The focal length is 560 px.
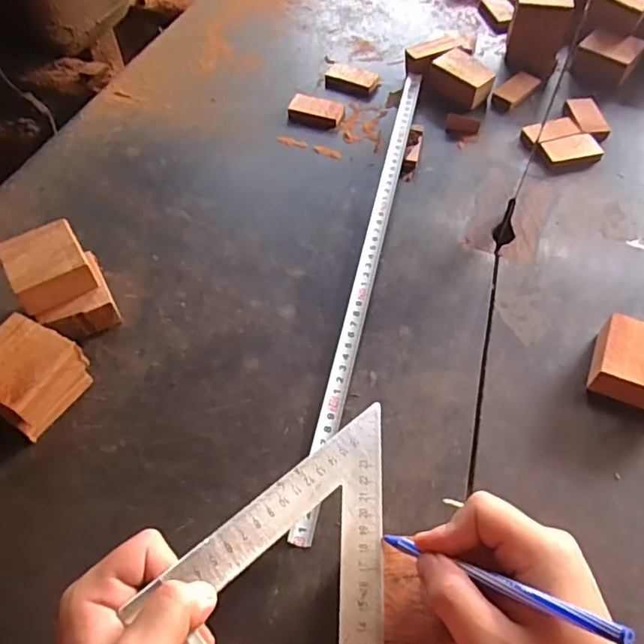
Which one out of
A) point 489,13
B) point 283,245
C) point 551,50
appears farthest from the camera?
point 489,13

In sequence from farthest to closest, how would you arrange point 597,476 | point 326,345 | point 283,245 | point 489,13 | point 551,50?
point 489,13, point 551,50, point 283,245, point 326,345, point 597,476

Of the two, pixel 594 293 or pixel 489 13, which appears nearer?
pixel 594 293

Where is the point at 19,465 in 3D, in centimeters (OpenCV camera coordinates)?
(-20.7, 9.9, 38.6)

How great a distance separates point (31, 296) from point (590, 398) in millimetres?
415

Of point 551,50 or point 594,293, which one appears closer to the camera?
point 594,293

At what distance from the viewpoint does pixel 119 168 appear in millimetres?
549

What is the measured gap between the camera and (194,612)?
0.866ft

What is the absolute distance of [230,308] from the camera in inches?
18.03

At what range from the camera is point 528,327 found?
447 mm

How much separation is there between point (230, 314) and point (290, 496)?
0.17 metres

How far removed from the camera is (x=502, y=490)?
0.37 metres

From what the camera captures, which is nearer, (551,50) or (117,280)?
(117,280)

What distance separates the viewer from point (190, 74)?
635 millimetres

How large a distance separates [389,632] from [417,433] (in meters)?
0.13

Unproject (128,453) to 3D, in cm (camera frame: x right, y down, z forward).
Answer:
(-13.4, 9.2, 39.1)

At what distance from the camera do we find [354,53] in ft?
2.19

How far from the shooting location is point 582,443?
0.39 m

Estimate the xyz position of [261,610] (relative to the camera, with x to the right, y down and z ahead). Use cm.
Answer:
(-3.6, 17.3, 33.7)

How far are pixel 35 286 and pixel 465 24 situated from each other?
1.951 feet

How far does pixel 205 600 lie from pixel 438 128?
1.633ft

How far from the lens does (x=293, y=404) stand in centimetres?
40.9

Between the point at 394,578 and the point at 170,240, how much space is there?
13.07 inches
